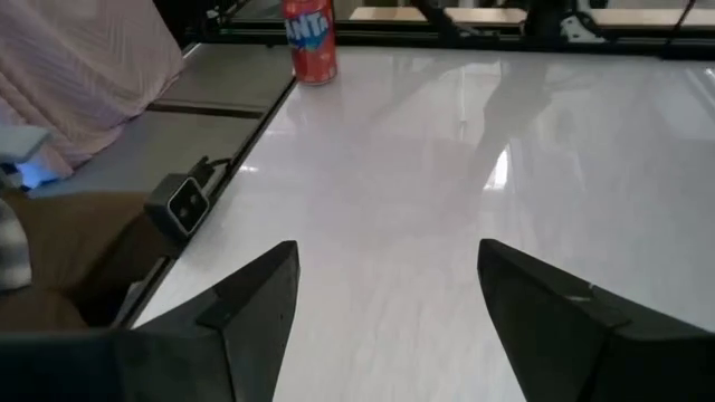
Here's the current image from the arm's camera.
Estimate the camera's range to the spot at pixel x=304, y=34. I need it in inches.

18.8 inches.

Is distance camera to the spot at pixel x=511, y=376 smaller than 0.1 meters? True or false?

False.

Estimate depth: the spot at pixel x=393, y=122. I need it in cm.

46.5 centimeters.

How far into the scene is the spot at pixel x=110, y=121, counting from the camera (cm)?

119.7 centimeters.

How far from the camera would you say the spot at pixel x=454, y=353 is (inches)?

10.2 inches.

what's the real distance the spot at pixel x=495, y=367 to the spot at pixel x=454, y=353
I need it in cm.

2.9 centimeters.

